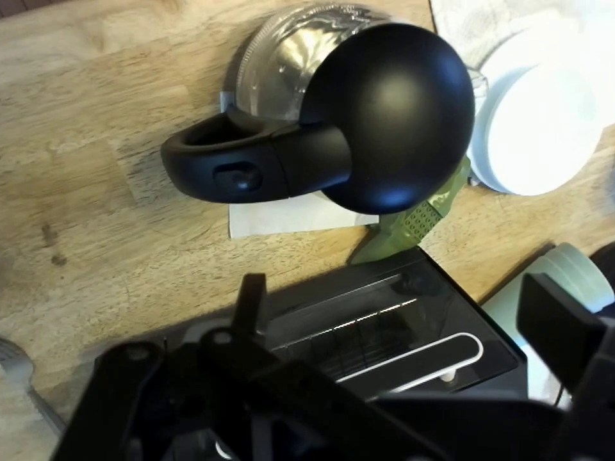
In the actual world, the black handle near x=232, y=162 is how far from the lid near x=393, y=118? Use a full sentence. The direct distance between the black handle near x=232, y=162 and the lid near x=393, y=118 works out to 98 millimetres.
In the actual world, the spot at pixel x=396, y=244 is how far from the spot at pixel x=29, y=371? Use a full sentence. The direct distance between the spot at pixel x=396, y=244 and the spot at pixel x=29, y=371 works out to 406 millimetres.
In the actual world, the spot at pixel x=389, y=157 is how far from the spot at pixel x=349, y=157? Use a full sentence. The direct distance between the spot at pixel x=389, y=157 and the spot at pixel x=349, y=157 works out to 25 millimetres.
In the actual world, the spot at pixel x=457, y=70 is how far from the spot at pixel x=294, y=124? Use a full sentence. The direct distance between the spot at pixel x=457, y=70 and the spot at pixel x=294, y=124 works out to 105 millimetres.
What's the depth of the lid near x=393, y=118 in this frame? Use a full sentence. Judging by eye, the lid near x=393, y=118 is 274 millimetres from the camera.
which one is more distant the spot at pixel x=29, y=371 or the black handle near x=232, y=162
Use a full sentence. Of the spot at pixel x=29, y=371 and the black handle near x=232, y=162, the one farther from the camera is the spot at pixel x=29, y=371.
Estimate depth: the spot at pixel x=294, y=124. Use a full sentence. In this image, the depth of the spot at pixel x=294, y=124 is roughly 279 millimetres.
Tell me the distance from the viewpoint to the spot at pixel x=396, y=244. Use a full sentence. In camera coordinates, the spot at pixel x=396, y=244 has a depth of 517 millimetres.
